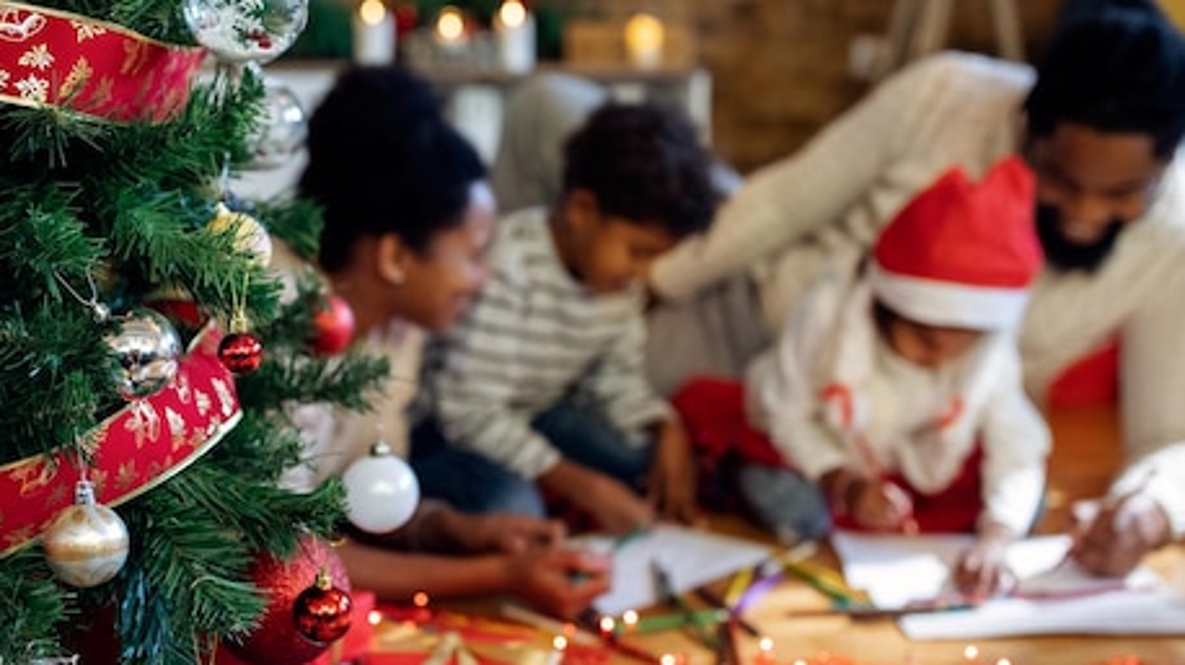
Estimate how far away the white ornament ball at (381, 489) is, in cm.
111.8
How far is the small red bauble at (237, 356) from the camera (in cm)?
95.5
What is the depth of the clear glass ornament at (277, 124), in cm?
113.6
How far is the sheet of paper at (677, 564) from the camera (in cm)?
167.8
